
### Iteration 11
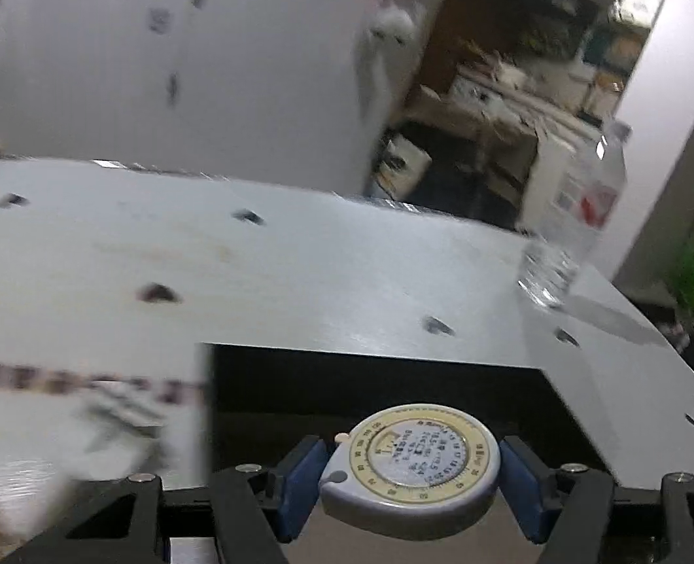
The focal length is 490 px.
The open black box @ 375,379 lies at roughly 25.1 cm from the camera.

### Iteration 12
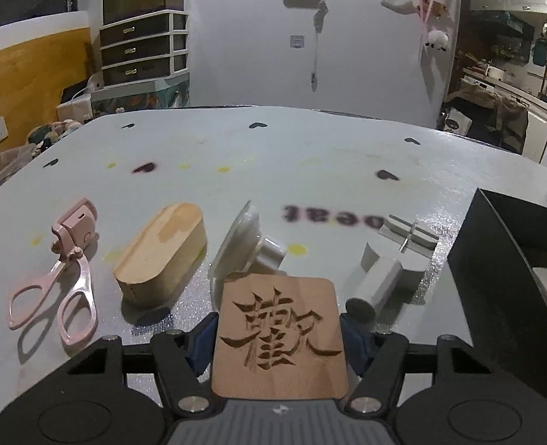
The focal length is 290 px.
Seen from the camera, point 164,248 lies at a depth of 18.2 cm.
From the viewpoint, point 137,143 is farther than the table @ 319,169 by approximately 7.7 cm.

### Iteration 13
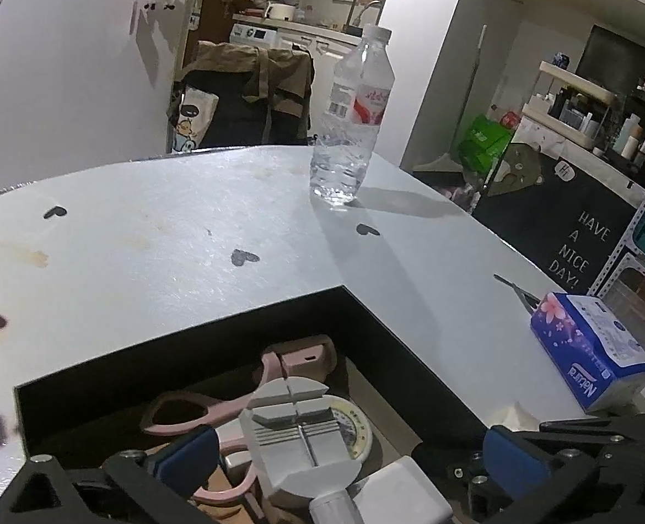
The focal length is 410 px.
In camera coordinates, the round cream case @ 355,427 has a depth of 22.6 cm.
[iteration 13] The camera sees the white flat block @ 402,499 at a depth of 18.0 cm.
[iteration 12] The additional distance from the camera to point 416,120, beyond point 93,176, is 82.7 cm.
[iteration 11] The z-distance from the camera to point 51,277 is 33.2 cm.
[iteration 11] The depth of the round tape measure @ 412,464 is 12.0 cm.
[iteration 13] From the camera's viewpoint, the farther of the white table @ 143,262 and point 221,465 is the white table @ 143,262.
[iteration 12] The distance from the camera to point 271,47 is 108.4 cm.
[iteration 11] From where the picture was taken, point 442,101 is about 122.6 cm away.
